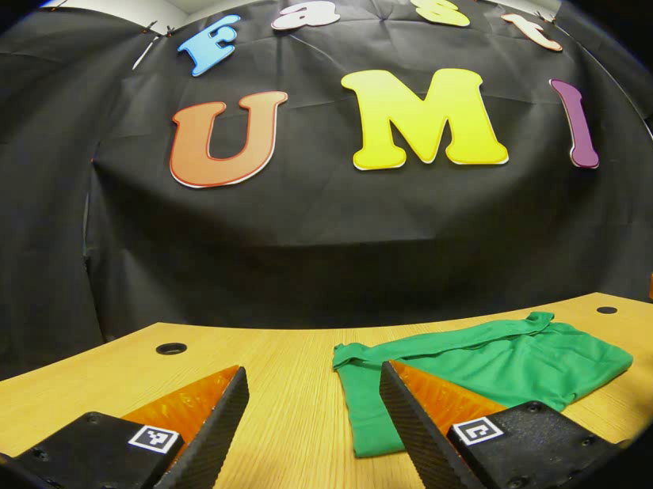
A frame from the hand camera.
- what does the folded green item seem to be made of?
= it looks like some kind of soft fabric.
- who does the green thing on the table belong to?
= can't tell from the photo
- What's the range from the camera to the green short-sleeved fabric shirt at pixel (506, 362) (cm)? Leave out the unit.
= 25.5
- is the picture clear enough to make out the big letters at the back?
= yes, they're easy to read
- Camera distance of the point at (486, 271) (cm)? Leave out the unit.
= 49.5
